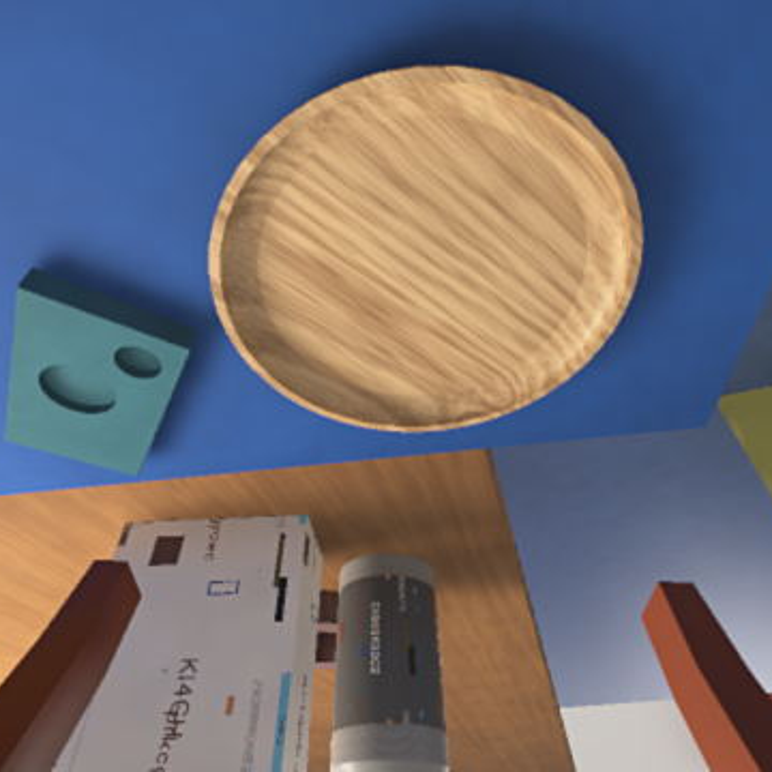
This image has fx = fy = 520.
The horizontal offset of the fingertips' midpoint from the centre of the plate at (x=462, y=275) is 1.4cm.
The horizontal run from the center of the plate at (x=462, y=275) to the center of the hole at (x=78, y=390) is 14.8cm.
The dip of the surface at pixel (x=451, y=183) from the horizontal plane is 0 degrees.
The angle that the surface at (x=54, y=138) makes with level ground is 0 degrees.
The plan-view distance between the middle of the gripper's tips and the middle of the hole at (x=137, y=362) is 10.2cm.
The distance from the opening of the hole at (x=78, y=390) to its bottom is 0.5cm.
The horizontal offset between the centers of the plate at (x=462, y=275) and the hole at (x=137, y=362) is 11.5cm.
